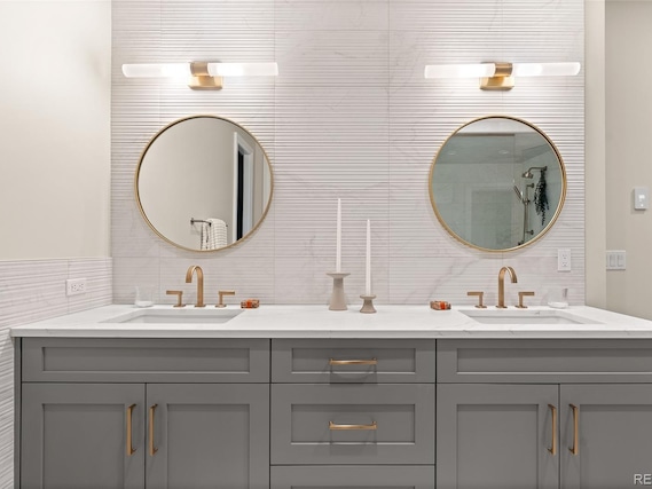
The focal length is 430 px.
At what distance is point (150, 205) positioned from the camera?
7.00 feet

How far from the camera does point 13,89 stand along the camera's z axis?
1518 mm

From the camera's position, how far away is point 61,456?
1.51 meters

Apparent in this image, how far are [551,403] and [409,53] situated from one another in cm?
167

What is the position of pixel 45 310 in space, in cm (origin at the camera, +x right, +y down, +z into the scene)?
(-107, 25, 168)

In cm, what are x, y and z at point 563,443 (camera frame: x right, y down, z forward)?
(82, 69, 145)

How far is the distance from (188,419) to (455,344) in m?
0.96

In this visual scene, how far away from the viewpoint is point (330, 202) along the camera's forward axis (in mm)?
2106

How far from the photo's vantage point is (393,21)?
2.11 metres

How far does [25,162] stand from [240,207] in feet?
2.79

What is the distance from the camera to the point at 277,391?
58.5 inches

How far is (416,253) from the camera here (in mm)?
2087

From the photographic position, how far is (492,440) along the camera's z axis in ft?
4.79

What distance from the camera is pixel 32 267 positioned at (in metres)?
1.61

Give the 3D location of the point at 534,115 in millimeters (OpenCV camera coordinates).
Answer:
(1024, -635, 2073)

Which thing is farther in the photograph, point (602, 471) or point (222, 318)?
point (222, 318)

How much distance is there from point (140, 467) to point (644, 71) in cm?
301

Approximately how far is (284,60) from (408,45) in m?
0.61

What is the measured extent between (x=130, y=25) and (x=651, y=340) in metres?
2.62

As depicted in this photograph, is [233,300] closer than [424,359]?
No

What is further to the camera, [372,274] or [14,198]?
[372,274]
